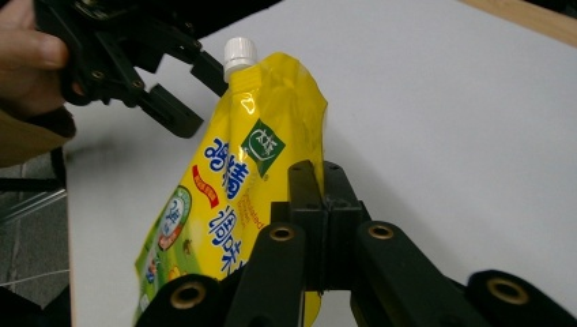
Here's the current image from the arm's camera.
Distance of the spot at <555, 21> from the lens?
Options: 0.332 meters | 0.087 meters | 0.170 meters
=> 0.332 meters
Distance of the spot at <540, 131> from the lens?
Options: 0.154 meters | 0.241 meters
=> 0.241 meters
Distance of the spot at <30, 220> from the lens?
Options: 1.205 meters | 2.507 meters
=> 1.205 meters
Distance of the spot at <236, 175> from the lens?
Options: 0.139 meters | 0.090 meters
=> 0.139 meters
Distance of the spot at <317, 236> from the lens?
Options: 0.043 meters | 0.077 meters | 0.139 meters | 0.251 meters
=> 0.077 meters
